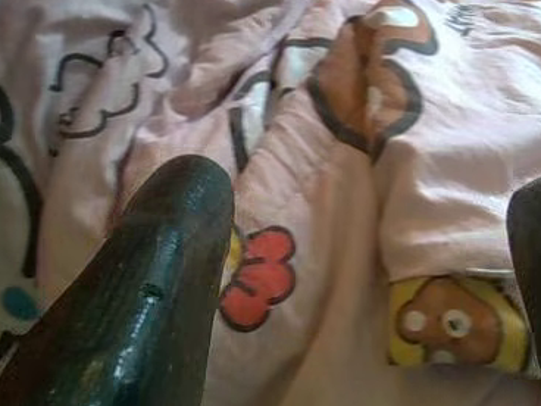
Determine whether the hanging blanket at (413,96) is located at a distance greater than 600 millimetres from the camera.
No
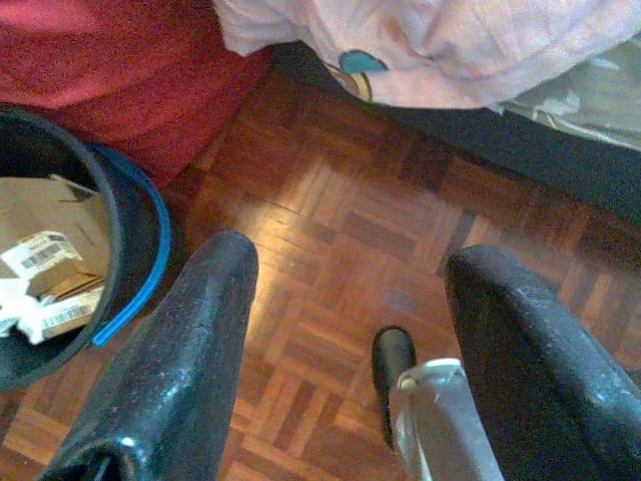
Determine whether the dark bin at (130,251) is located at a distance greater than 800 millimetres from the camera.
No
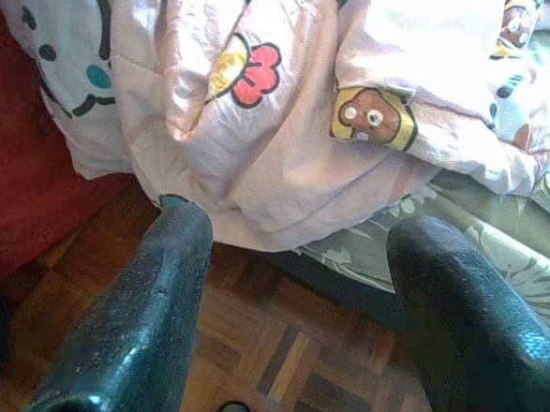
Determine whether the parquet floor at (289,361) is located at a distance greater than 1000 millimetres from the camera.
No
